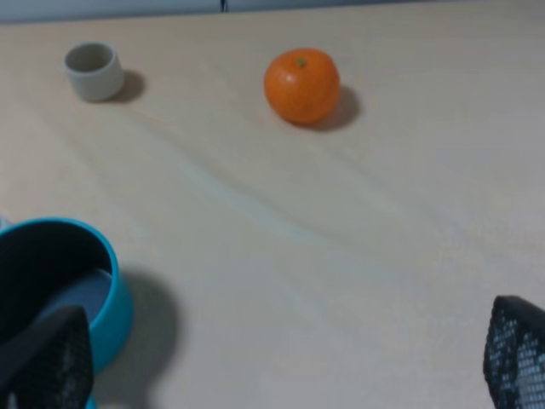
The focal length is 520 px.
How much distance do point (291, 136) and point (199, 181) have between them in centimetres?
10.1

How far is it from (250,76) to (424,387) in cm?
35.5

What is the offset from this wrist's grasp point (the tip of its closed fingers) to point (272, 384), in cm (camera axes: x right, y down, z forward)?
(-0.4, 9.8, 25.0)

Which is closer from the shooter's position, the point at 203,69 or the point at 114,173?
the point at 114,173

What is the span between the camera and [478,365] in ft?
1.226

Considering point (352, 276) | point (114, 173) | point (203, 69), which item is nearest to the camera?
point (352, 276)

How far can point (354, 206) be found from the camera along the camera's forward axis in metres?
0.457

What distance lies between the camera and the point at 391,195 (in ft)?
1.518

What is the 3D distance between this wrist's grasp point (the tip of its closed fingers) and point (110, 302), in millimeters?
252

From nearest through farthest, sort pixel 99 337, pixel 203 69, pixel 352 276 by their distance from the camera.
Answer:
1. pixel 99 337
2. pixel 352 276
3. pixel 203 69

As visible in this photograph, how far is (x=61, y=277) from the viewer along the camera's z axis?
0.419 meters

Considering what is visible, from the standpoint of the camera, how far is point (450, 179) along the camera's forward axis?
18.59 inches

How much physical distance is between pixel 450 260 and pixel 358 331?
0.100 meters

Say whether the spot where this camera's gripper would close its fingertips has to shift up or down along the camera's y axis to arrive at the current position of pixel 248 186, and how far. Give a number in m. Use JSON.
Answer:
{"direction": "up", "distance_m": 0.047}

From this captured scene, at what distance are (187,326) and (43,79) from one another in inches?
13.22

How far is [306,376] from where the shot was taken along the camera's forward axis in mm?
373

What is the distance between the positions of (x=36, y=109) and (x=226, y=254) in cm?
26.8

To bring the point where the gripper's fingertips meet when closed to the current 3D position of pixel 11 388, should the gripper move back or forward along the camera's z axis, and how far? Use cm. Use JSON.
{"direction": "back", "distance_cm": 2.7}

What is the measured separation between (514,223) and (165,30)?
43.1 centimetres

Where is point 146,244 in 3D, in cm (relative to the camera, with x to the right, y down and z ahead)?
(-10.9, 3.4, 44.1)

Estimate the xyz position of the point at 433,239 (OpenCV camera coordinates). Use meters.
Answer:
(0.133, 0.028, 0.436)

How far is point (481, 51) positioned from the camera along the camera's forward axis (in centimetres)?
57.6

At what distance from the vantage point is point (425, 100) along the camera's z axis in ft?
1.745

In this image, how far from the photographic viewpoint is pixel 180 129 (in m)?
0.517

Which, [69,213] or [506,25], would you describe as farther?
[506,25]

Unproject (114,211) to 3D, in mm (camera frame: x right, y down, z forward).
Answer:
(-142, 6, 461)

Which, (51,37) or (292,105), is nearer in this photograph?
(292,105)
